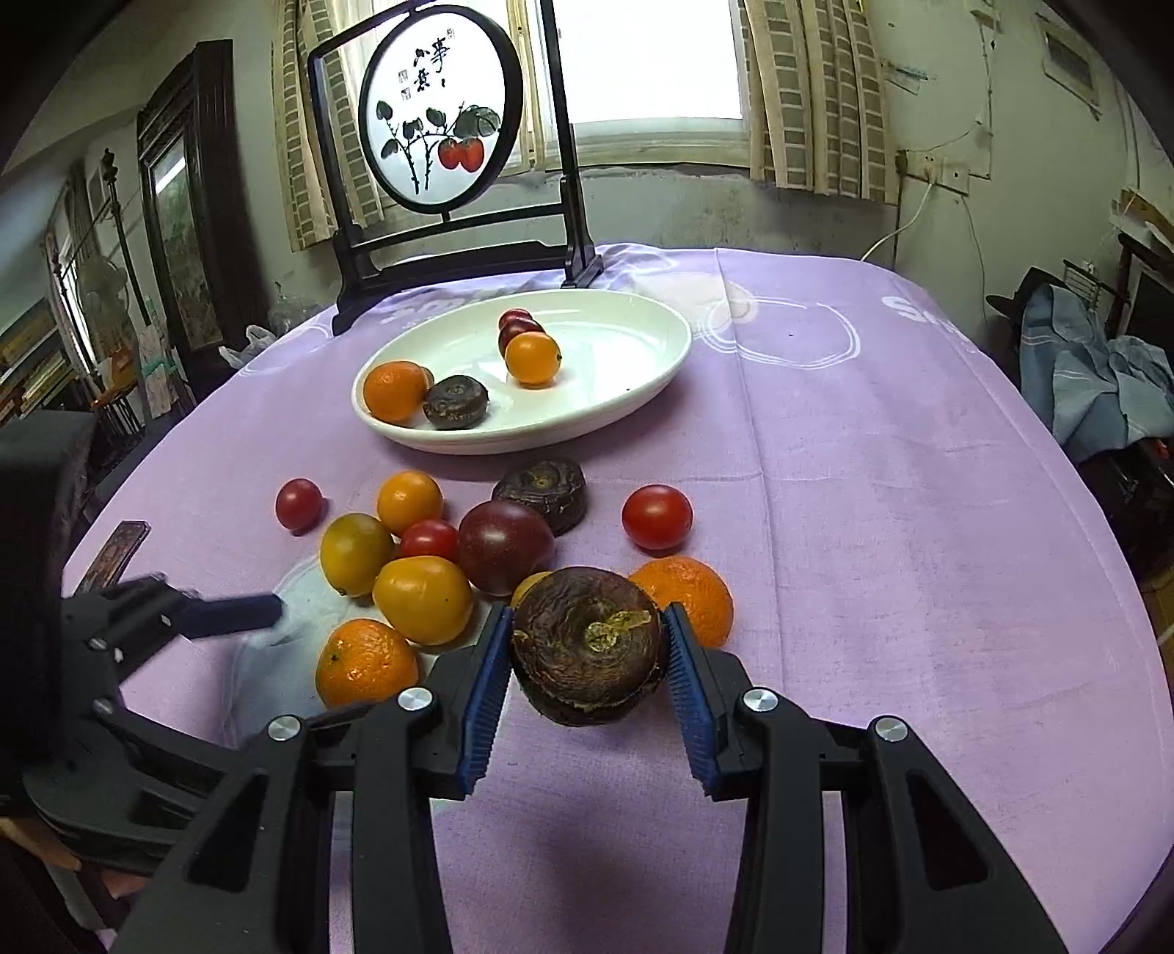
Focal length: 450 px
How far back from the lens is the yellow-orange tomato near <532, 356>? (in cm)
It's about 30.0 centimeters away.

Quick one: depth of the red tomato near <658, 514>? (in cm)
19.4 centimeters.

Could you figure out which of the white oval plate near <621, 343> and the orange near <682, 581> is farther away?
That's the white oval plate.

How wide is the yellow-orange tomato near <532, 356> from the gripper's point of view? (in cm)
3.9 centimeters, roughly.

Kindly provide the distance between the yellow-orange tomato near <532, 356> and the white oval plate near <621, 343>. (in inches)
Looks like 3.5 inches.

